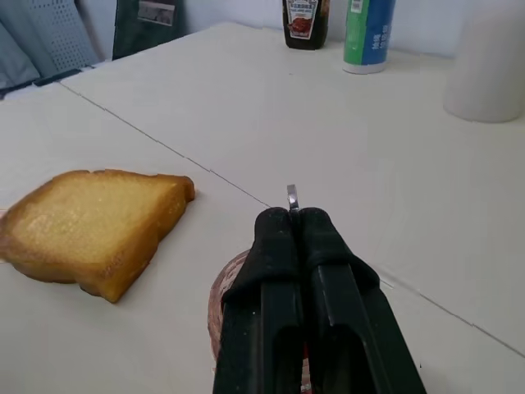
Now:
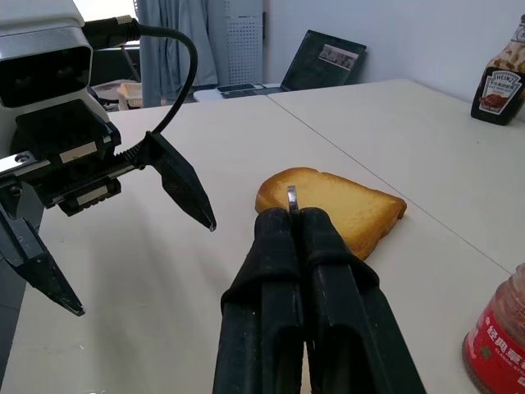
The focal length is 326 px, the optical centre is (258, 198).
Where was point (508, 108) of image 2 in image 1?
[315, 30]
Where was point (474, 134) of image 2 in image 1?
[289, 66]
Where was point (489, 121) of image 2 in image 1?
[304, 48]
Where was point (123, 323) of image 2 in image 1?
out of view
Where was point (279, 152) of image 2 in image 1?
[58, 155]
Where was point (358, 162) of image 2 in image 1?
[157, 139]
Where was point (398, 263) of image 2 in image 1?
[181, 266]
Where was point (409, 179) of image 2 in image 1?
[212, 142]
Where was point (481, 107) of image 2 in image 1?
[292, 35]
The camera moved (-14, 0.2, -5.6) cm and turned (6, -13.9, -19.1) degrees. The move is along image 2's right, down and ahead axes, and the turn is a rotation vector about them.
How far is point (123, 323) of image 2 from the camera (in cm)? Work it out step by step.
Same point in image 1: out of view, so can't triangulate
Depth by eye: about 23.3 cm
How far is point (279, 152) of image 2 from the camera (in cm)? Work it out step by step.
Same point in image 1: (58, 155)
Lens distortion: small
Without the rotation = (58, 155) rotated by (-6, 13.9, 19.1) degrees = (171, 148)
Disparity in x = 171 - 279 = -108 px
Pixels from centre = 171 - 258 = -87 px
Depth = (focal length * move right - pixels from centre * move ahead) / disparity = (326 * (-14) - (-87) * (-5.6)) / (-108) = (-4564 - 487.2) / (-108) = -5051.2 / (-108) = 46.8 cm
